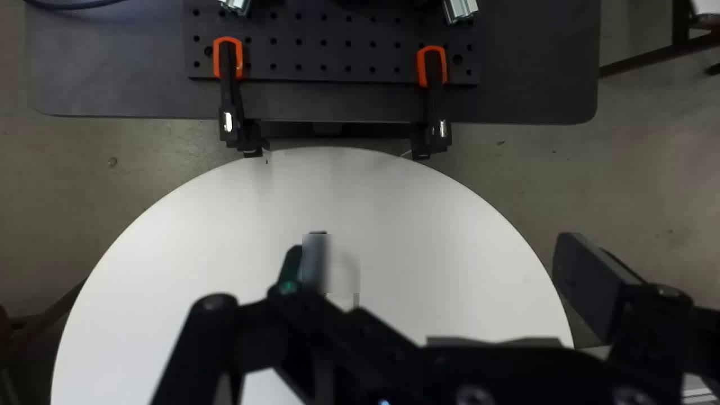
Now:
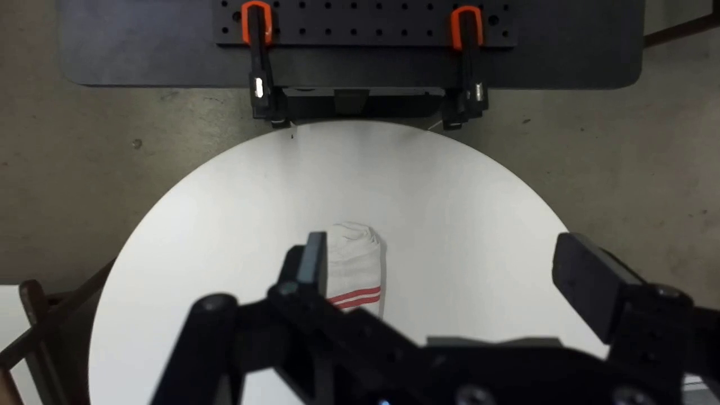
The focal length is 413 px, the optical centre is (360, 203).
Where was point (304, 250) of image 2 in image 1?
on the gripper
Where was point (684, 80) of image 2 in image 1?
[648, 105]
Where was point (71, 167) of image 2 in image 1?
[42, 186]
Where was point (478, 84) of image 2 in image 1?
[442, 121]
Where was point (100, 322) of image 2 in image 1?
[66, 349]
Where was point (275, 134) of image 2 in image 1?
[249, 160]
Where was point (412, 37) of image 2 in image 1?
[380, 74]
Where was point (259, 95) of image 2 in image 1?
[228, 130]
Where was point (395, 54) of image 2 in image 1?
[363, 90]
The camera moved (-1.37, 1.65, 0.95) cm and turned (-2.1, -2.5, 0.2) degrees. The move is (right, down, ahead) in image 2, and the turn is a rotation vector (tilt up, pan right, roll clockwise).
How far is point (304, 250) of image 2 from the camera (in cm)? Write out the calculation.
In image 1: it moves with the camera, so can't triangulate
Depth ≈ 14.3 cm
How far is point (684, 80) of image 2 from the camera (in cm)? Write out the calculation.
In image 1: (648, 105)
Lens distortion: small
Corrected for the turn = (648, 105) rotated by (2.1, 2.5, -0.2) degrees = (678, 84)
Shift in x = 678 − 684 = -6 px, too small to triangulate
Depth ≈ 148.7 cm
